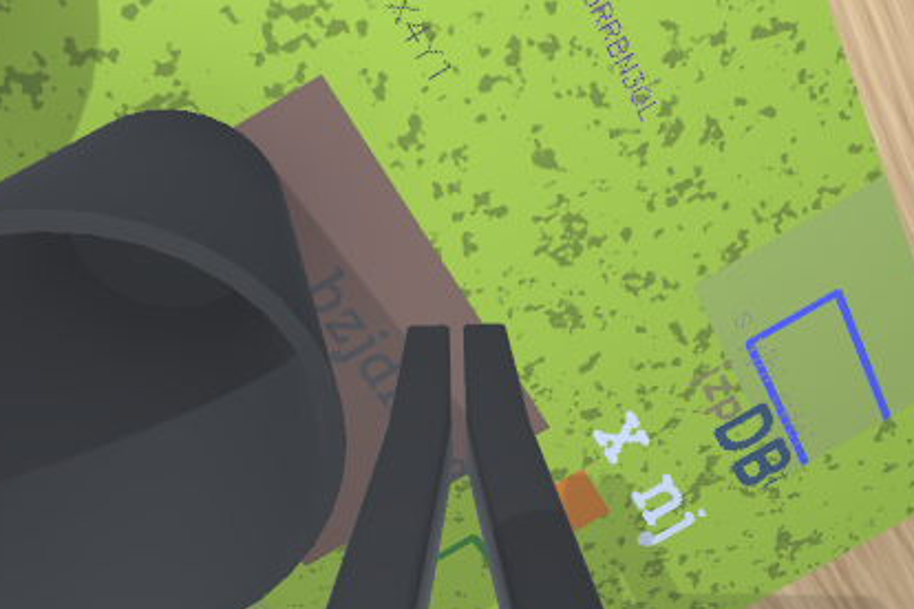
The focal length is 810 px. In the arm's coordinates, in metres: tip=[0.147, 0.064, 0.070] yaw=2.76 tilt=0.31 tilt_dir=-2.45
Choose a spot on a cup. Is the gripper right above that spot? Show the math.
Cup: at (67, 402)
Where the gripper would land: (396, 156)
Gap right in the image ≈ -0.071 m
Gap up in the image ≈ -0.032 m
Image right, in the arm's axes = (cos(yaw), sin(yaw)) = (cos(2.76), sin(2.76)) = (-0.928, 0.372)
Image up, in the arm's axes = (-sin(yaw), cos(yaw)) = (-0.372, -0.928)
Move = gap right × image right + gap up × image up = -0.071 × (-0.928, 0.372) + (-0.032) × (-0.372, -0.928) = (0.078, 0.003) m
Target = tip + move = (0.147, 0.064) + (0.078, 0.003) = (0.225, 0.067) m
Distance to move = √(0.078² + 0.003²) = 0.078 m
Lined up (within 0.02 m)? 0.078 ≥ 0.02, so no
